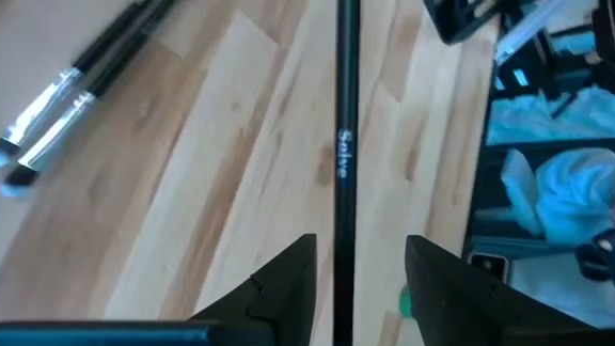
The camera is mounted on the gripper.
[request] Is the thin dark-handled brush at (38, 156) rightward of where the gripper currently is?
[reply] No.
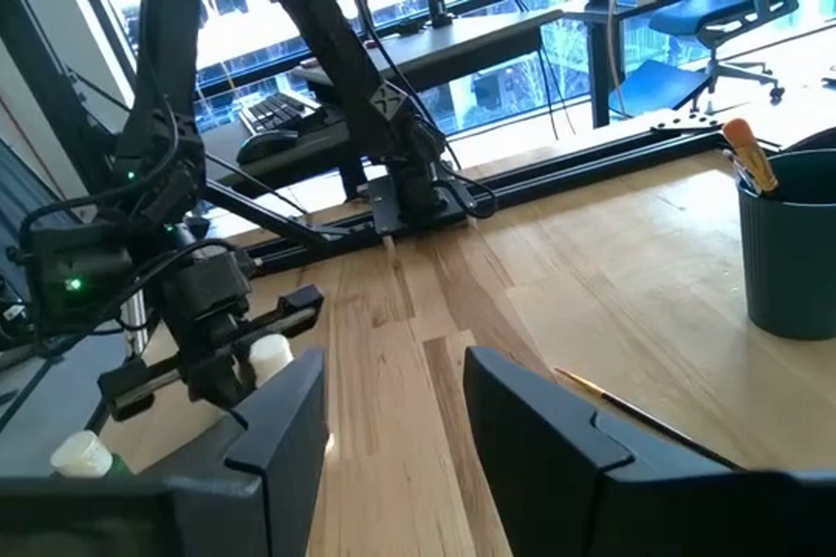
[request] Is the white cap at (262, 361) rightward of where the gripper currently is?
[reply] No.
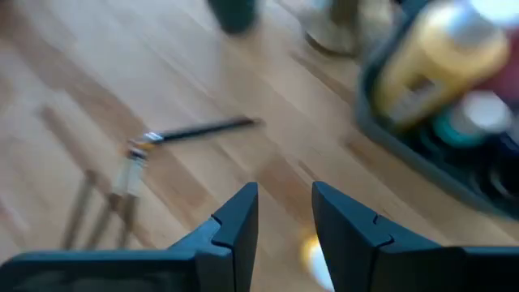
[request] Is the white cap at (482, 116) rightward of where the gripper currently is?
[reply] Yes.
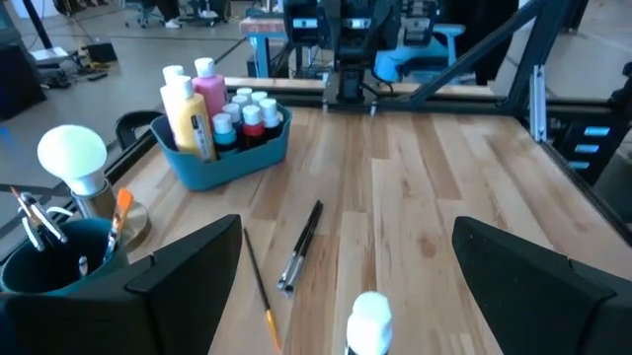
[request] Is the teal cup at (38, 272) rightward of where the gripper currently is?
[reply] No.
